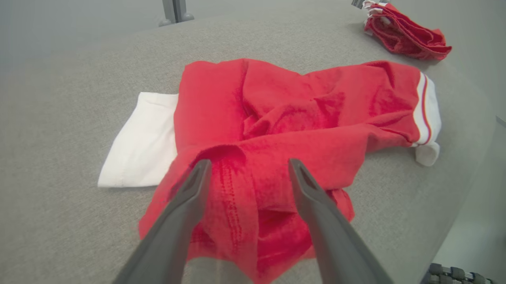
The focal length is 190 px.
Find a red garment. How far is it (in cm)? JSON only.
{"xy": [408, 40], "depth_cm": 32.1}
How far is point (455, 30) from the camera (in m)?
0.739
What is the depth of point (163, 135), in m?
0.169
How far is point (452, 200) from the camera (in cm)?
21.4
